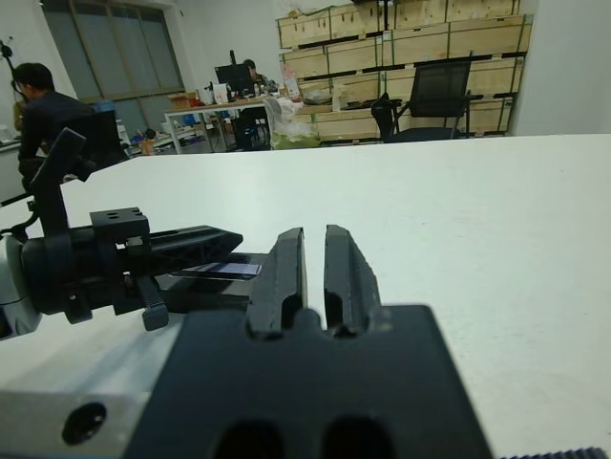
Between pixel (314,50) and pixel (535,181), the one closer to the camera is pixel (535,181).
Looking at pixel (498,165) and pixel (315,270), the camera sits closer to pixel (315,270).
The depth of pixel (263,69) is 3.86 meters.
The estimated depth of pixel (179,142) from the camera is 4.16 meters.
A string stretched from pixel (179,142) to pixel (314,50) would measure 2.49 meters.
The distance separating pixel (263,69) and pixel (498,165) is roughly 4.23 meters.
